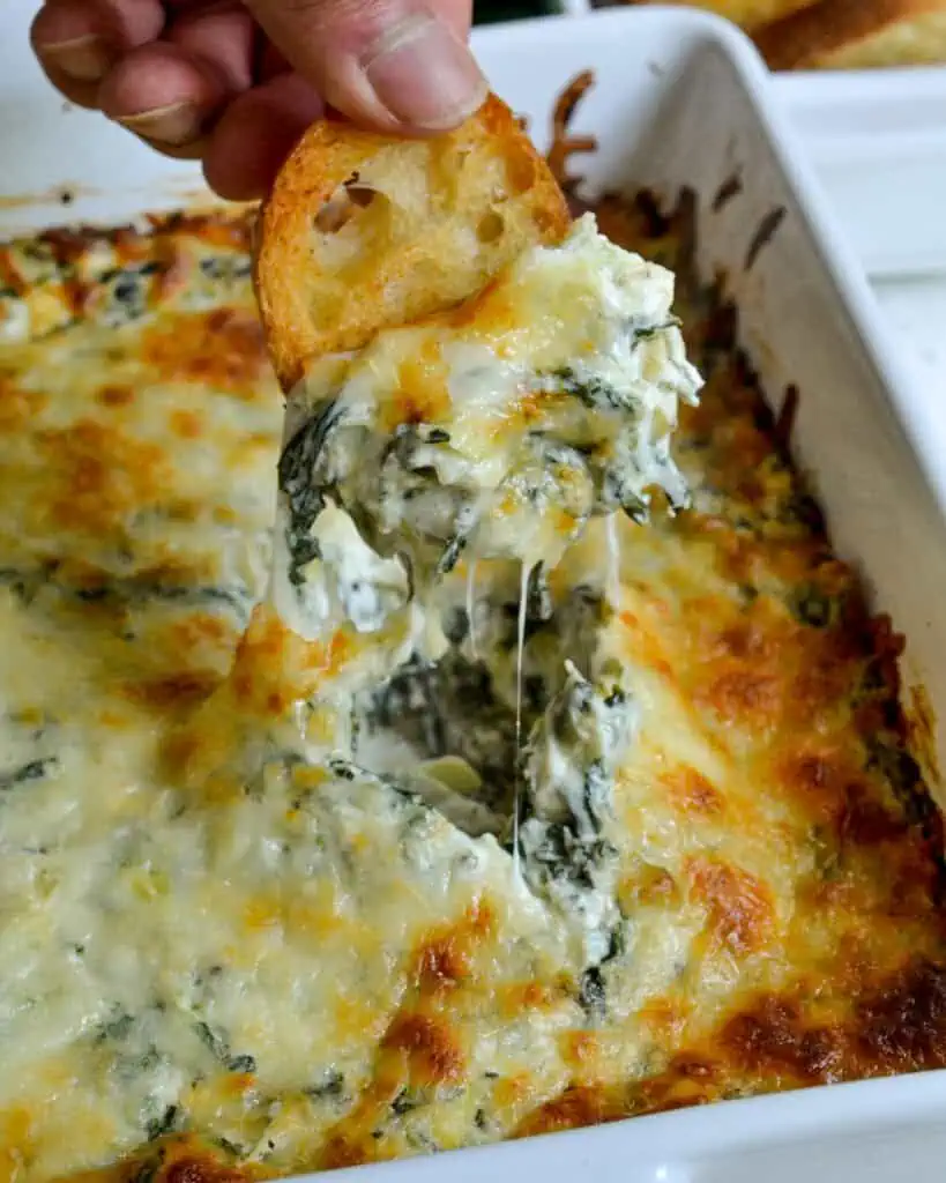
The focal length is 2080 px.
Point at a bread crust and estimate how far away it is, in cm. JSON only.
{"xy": [394, 230], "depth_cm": 28.4}
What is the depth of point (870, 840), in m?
0.291
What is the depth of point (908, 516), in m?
0.299
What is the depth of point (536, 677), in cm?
30.2
